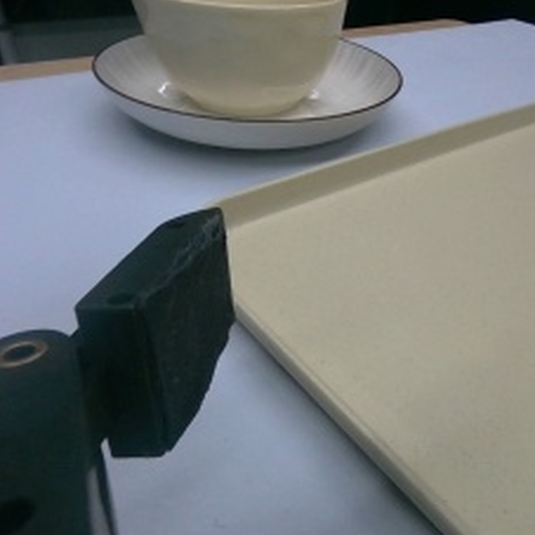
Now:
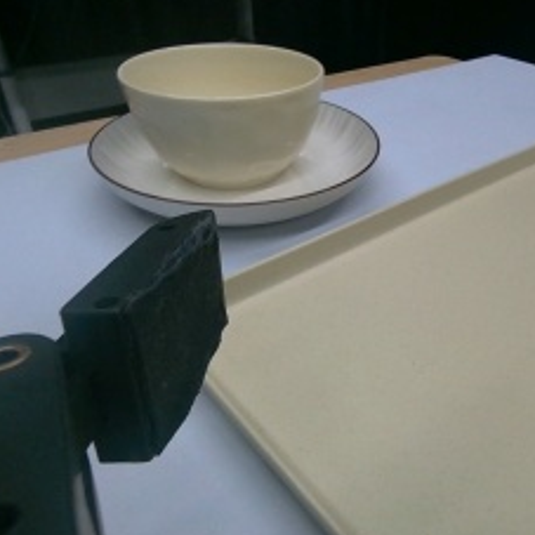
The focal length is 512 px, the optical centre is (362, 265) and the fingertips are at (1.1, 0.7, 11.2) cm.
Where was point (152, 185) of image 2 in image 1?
[159, 102]
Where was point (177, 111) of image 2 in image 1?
[190, 21]
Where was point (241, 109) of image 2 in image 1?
[259, 20]
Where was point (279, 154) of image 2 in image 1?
[295, 80]
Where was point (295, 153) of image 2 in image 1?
[312, 83]
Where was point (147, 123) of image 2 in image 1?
[156, 39]
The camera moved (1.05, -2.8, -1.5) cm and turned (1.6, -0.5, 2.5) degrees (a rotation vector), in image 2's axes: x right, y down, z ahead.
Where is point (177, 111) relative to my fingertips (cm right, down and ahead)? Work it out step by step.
Same point in image 1: (190, 21)
Lens distortion: small
With the camera's turn undone = (190, 21) rotated by (-1.6, 0.5, -2.5) degrees = (187, 46)
Shift in y = 46 - 111 = -65 px
Pixels from centre = 46 - 265 = -219 px
Depth = (focal length * move down - pixels from centre * move ahead) / shift = (512 * (-2.8) - (-219) * (-1.5)) / (-65) = (-1433.6 - 328.5) / (-65) = -1762.1 / (-65) = 27.1 cm
Right of the camera = (x - centre x) * depth / focal length = (177 - 362) * 27.1 / 512 = -9.8 cm
Down from the camera = (y - centre y) * depth / focal length = (111 - 265) * 27.1 / 512 = -8.2 cm
Offset = (right, down, depth) - fingertips = (-9.8, -8.2, 27.1) - (1.1, 0.7, 11.2) = (-10.9, -8.9, 15.9) cm
If I closed now, would that point be between the fingertips? no
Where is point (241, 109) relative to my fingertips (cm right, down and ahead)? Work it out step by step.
Same point in image 1: (259, 20)
Lens distortion: small
With the camera's turn undone = (259, 20) rotated by (-1.6, 0.5, -2.5) degrees = (255, 42)
Shift in y = 42 - 109 = -67 px
Pixels from centre = 42 - 265 = -223 px
Depth = (focal length * move down - pixels from centre * move ahead) / shift = (512 * (-2.8) - (-223) * (-1.5)) / (-67) = (-1433.6 - 334.5) / (-67) = -1768.1 / (-67) = 26.4 cm
Right of the camera = (x - centre x) * depth / focal length = (241 - 362) * 26.4 / 512 = -6.2 cm
Down from the camera = (y - centre y) * depth / focal length = (109 - 265) * 26.4 / 512 = -8.0 cm
Offset = (right, down, depth) - fingertips = (-6.2, -8.0, 26.4) - (1.1, 0.7, 11.2) = (-7.3, -8.7, 15.2) cm
If I closed now, would that point be between the fingertips? no
